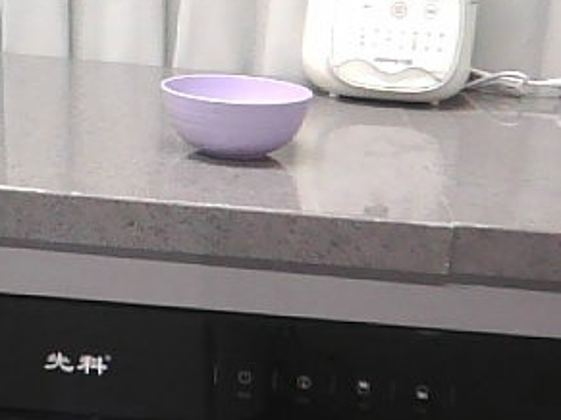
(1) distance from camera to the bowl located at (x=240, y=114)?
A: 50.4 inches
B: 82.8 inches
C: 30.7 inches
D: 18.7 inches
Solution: C: 30.7 inches
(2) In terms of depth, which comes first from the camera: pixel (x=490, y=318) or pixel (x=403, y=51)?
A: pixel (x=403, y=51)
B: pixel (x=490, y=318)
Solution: B: pixel (x=490, y=318)
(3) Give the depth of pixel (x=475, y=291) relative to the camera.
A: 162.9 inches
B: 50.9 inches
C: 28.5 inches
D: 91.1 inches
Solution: C: 28.5 inches
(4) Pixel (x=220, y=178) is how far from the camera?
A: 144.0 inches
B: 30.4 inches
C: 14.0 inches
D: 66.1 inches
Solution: B: 30.4 inches
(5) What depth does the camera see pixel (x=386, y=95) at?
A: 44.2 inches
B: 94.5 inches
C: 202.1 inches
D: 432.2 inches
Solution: A: 44.2 inches
